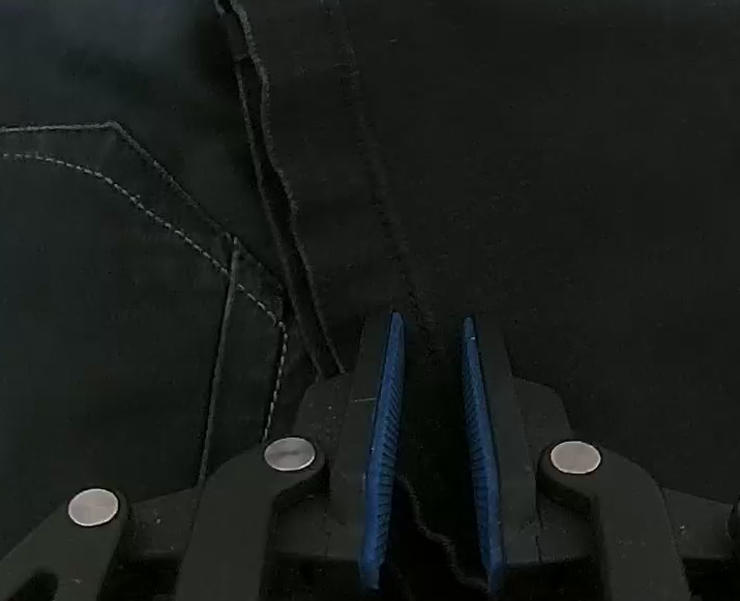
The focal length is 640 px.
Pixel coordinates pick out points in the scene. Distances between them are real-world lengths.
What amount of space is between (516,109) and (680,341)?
0.258 feet

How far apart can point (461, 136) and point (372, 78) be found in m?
0.030

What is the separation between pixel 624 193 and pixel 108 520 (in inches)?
5.81

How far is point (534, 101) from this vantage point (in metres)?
0.172

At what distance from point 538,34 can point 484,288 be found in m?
0.083

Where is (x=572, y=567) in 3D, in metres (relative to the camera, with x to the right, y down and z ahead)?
(0.024, 0.034, 0.071)

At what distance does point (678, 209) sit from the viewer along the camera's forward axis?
0.164 metres

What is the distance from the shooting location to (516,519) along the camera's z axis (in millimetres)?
77

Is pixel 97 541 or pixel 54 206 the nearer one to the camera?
pixel 97 541

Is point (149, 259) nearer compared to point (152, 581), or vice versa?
point (152, 581)

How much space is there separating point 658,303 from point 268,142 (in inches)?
4.38

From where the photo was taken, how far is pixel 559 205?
0.533 feet

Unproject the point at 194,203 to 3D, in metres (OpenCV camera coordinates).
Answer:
(-0.049, -0.026, 0.172)

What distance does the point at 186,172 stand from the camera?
0.572ft

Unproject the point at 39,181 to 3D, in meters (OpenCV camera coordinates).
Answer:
(-0.101, -0.032, 0.175)

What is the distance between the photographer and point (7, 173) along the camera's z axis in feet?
0.581

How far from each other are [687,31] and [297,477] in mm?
186

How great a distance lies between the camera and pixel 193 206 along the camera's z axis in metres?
0.172

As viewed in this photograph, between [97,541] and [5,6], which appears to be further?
[5,6]

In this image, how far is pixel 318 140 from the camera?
16.6cm

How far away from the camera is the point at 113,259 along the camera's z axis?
16.7 cm
